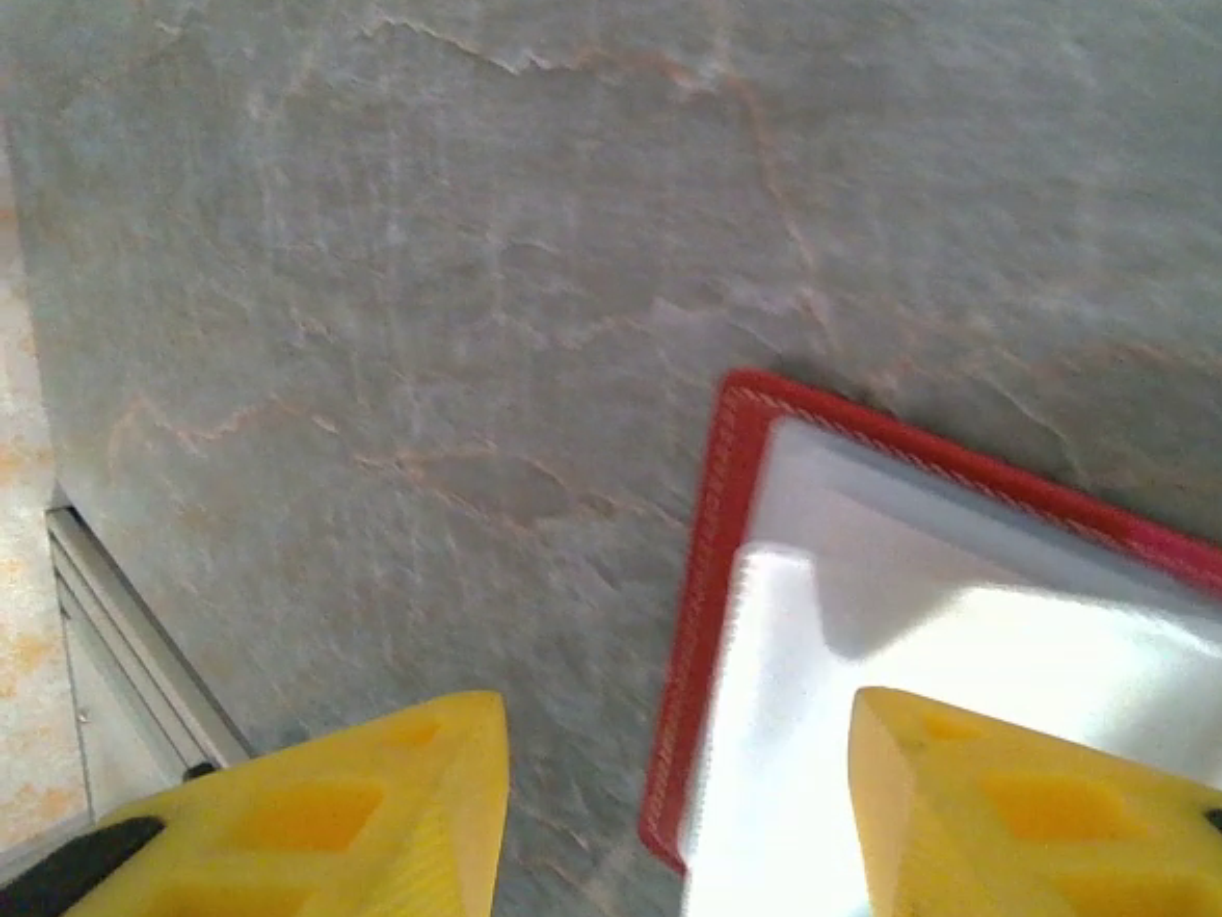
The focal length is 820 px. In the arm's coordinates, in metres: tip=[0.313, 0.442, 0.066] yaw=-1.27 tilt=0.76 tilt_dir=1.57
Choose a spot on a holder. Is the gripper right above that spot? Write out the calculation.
Holder: at (707, 612)
Where the gripper would land: (838, 615)
Gap right in the picture ~ -0.028 m
Gap up in the picture ~ -0.010 m
Picture right, in the arm's axes = (cos(yaw), sin(yaw)) = (cos(-1.27), sin(-1.27)) = (0.296, -0.955)
Picture up, in the arm's axes = (-sin(yaw), cos(yaw)) = (0.955, 0.296)
Move = gap right * picture right + gap up * picture up = -0.028 * (0.296, -0.955) + (-0.010) * (0.955, 0.296) = (-0.018, 0.024) m
New position = tip + move = (0.313, 0.442) + (-0.018, 0.024) = (0.295, 0.466) m
Distance to move = sqrt((-0.018)**2 + 0.024**2) = 0.030 m
Lined up (within 0.02 m)? 0.030 >= 0.02, so no
